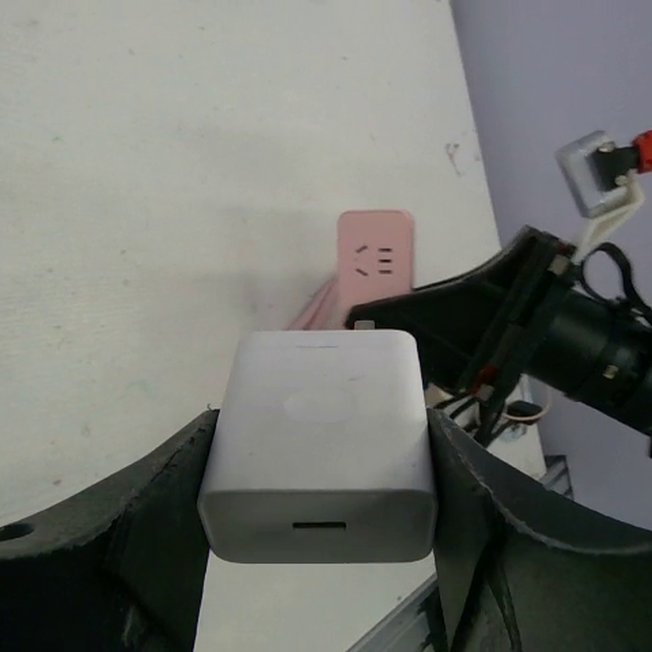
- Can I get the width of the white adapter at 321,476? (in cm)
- ~4.9 cm.
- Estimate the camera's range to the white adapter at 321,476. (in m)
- ~0.114 m.
